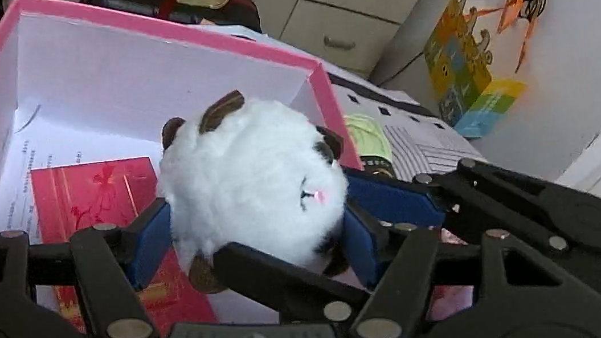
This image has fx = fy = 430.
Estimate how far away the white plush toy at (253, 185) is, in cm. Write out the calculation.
Real size ≈ 6.3 cm
Edges: (168, 202), (340, 168)
Size in the image = √((340 - 168)² + (202 - 168)²) = 175 px
Distance = focal length · real size / size in the image = 430 · 6.3 / 175 = 15.5 cm
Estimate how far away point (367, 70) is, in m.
1.29
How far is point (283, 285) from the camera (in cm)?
11.5
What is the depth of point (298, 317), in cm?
10.6
